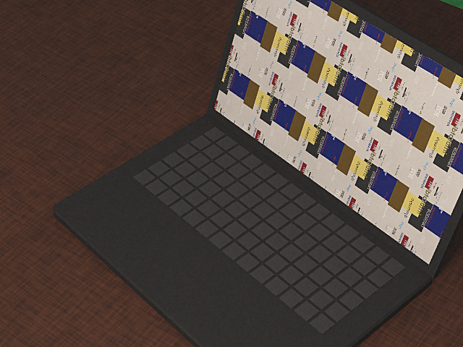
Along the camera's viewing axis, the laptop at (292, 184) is 99.4 centimeters out.
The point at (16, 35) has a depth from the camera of 119.1 centimeters.
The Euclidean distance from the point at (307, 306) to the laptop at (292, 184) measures 15.2 centimeters.
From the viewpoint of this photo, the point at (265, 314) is 88.1 centimeters away.
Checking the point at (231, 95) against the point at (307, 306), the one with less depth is the point at (307, 306).
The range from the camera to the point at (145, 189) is 99.1 centimeters.
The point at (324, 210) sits 96.9 centimeters from the camera.
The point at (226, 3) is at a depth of 123.6 centimeters.
